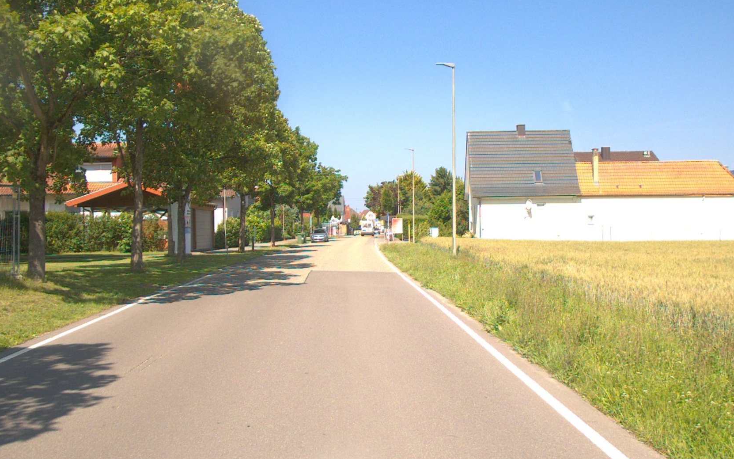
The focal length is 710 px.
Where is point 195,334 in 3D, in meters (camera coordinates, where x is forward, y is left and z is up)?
(10.37, 2.50, -1.46)

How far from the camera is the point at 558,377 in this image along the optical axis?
7.39 metres

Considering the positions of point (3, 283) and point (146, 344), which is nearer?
point (146, 344)

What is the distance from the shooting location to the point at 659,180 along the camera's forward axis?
208ft

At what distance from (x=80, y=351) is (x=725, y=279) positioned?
11.5 meters

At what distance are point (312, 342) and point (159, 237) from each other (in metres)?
36.3

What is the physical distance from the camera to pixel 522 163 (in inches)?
2546

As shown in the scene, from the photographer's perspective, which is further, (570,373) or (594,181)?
(594,181)

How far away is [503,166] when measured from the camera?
64.6 metres

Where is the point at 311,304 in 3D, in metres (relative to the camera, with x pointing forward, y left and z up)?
(13.94, 1.10, -1.39)

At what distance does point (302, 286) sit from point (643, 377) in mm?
12809

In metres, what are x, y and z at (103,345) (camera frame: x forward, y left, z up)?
(9.63, 3.57, -1.50)

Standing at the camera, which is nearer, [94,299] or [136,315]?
[136,315]

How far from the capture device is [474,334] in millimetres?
10227

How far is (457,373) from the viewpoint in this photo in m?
7.49

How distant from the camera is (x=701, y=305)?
9.52 metres

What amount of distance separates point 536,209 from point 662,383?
58259mm

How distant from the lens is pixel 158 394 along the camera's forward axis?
6.72m

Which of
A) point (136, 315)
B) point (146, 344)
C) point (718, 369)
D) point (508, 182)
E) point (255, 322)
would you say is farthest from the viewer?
point (508, 182)

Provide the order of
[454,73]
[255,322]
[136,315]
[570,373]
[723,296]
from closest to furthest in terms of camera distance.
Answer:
[570,373] → [723,296] → [255,322] → [136,315] → [454,73]

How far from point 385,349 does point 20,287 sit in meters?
9.00

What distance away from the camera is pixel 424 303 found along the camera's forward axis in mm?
14158

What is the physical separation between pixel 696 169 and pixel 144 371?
64.8 m
